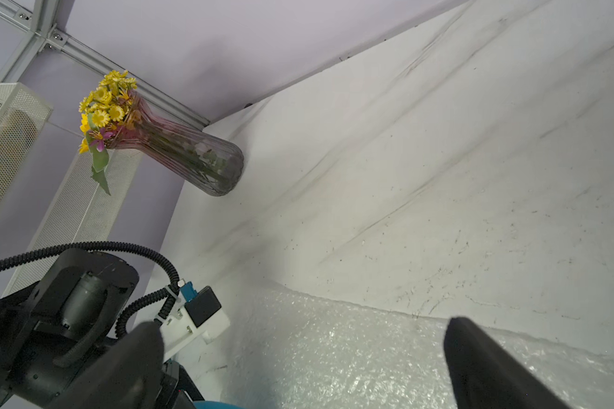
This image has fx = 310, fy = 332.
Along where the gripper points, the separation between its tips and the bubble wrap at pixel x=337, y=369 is 0.13 m.
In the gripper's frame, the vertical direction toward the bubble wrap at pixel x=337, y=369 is down.
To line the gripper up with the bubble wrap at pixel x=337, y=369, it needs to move 0.04 m to the right.
